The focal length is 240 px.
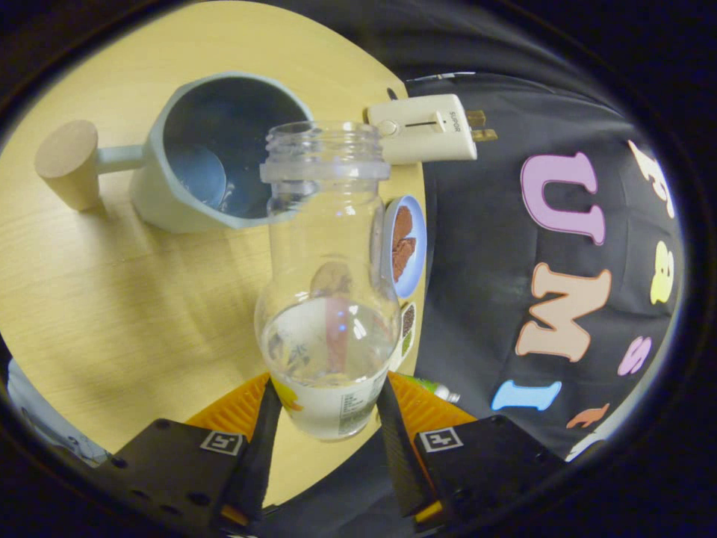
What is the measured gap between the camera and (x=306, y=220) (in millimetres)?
74

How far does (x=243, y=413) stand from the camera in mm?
83

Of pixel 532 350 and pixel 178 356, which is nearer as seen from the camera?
pixel 178 356

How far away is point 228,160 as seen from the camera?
0.539 feet

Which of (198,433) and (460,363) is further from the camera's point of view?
(460,363)

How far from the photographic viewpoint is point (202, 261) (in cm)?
17.8

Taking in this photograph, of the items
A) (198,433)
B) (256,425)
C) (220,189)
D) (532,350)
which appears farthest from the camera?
(532,350)

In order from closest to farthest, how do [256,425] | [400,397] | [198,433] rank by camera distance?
[198,433] < [256,425] < [400,397]

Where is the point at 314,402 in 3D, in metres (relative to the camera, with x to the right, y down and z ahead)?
(-0.018, 0.068, 0.092)

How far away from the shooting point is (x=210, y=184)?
0.167m

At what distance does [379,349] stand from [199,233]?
0.179 m

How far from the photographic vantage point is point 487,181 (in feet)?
2.168

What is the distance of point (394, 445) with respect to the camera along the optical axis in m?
0.074

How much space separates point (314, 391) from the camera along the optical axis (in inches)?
3.41

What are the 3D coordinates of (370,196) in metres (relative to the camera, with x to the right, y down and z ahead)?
(0.004, -0.027, 0.077)

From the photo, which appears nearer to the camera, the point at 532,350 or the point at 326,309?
the point at 326,309

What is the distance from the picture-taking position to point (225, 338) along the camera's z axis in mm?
196

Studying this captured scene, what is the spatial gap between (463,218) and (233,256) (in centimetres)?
73.1

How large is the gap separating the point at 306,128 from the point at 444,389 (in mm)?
561

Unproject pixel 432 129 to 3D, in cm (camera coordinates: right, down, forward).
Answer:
(11.8, -23.9, 29.9)

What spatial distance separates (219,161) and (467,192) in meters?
0.749

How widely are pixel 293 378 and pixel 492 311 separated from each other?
797 millimetres

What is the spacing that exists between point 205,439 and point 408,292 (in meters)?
0.449
